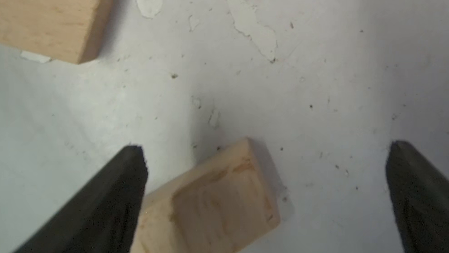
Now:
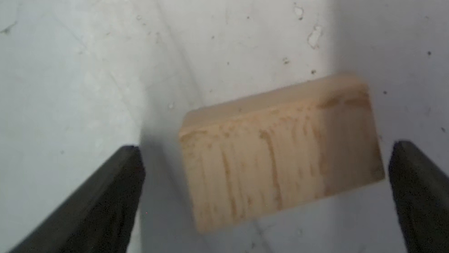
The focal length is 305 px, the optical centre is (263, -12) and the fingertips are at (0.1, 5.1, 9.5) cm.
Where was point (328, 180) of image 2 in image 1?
[234, 239]
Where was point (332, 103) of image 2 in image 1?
[222, 174]
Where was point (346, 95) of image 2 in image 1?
[232, 164]
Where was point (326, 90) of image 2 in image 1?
[215, 165]
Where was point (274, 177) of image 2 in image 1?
[188, 250]
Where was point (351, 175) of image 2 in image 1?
[251, 229]
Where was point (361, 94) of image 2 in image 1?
[244, 160]
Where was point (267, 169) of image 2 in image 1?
[181, 245]
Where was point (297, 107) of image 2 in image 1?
[194, 186]
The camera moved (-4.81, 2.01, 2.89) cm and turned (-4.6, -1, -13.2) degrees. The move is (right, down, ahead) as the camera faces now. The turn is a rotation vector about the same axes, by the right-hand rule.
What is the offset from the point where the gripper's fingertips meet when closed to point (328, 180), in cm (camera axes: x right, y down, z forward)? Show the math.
Match in image 1: (234, 239)
Lens distortion: small
Corrected for the turn = (234, 239) rotated by (4.6, 1, 13.2) degrees = (190, 188)
Disparity in x = 190 - 328 = -138 px
Pixels from centre = 190 - 263 = -73 px
Depth = (focal length · move right - pixels from centre · move ahead) / disparity = (305 · (-4.81) - (-73) · 2.89) / (-138) = (-1467.05 - (-210.97)) / (-138) = -1256.08 / (-138) = 9.1 cm
Right of the camera ≈ 1.9 cm
Down from the camera ≈ 5.4 cm
From the fingertips = (right, down, depth) - fingertips = (1.9, 5.4, 9.1) - (0.1, 5.1, 9.5) = (1.8, 0.3, -0.4) cm
Between the fingers? yes
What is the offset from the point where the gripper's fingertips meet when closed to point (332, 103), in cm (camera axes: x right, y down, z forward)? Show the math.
Match in image 1: (222, 174)
Lens distortion: small
Corrected for the turn = (222, 174) rotated by (4.6, 1, 13.2) degrees = (192, 129)
Disparity in x = 192 - 332 = -140 px
Pixels from centre = 192 - 263 = -71 px
Depth = (focal length · move right - pixels from centre · move ahead) / disparity = (305 · (-4.81) - (-71) · 2.89) / (-140) = (-1467.05 - (-205.19)) / (-140) = -1261.86 / (-140) = 9.0 cm
Right of the camera ≈ 2.0 cm
Down from the camera ≈ 3.2 cm
From the fingertips = (right, down, depth) - fingertips = (2.0, 3.2, 9.0) - (0.1, 5.1, 9.5) = (1.9, -1.9, -0.5) cm
Between the fingers? no
